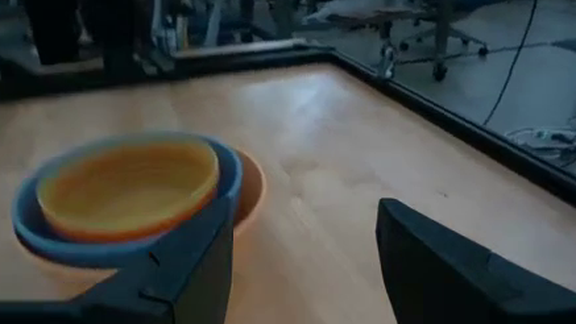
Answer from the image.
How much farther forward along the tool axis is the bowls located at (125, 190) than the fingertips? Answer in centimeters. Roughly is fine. The approach-axis offset between the TCP and the bowls located at (125, 190) is 20cm.
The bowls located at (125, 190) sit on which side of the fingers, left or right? For alignment with the bowls located at (125, 190), the direction of travel is left.
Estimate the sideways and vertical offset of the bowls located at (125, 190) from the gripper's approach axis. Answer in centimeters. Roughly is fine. The alignment correction needed for the bowls located at (125, 190) in the end effector's frame is 11cm left and 10cm down.
